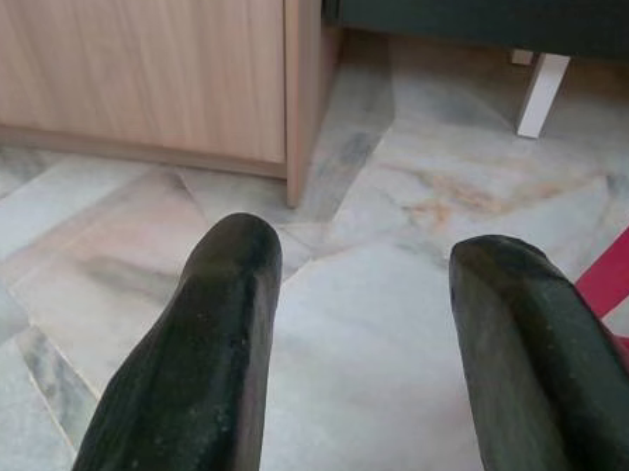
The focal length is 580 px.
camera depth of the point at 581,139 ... 100.9 centimetres
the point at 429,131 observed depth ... 101.0 centimetres
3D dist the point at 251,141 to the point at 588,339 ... 74.6 centimetres
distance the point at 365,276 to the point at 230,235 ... 71.3 centimetres
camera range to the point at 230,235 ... 9.2 centimetres
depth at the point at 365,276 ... 79.8 centimetres
